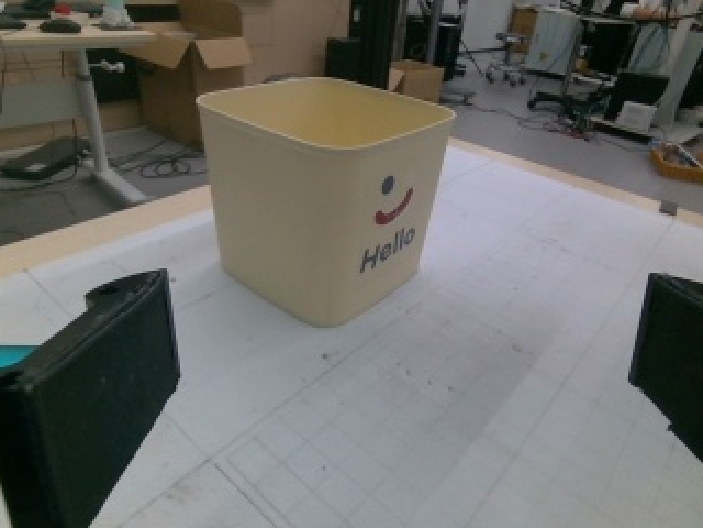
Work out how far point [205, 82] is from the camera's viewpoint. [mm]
2331

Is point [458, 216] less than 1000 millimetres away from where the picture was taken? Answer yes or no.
Yes.

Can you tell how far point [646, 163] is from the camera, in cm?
293.7

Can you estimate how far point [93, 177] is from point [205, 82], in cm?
70.5

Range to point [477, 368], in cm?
34.8

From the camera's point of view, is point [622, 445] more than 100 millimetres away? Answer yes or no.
Yes.

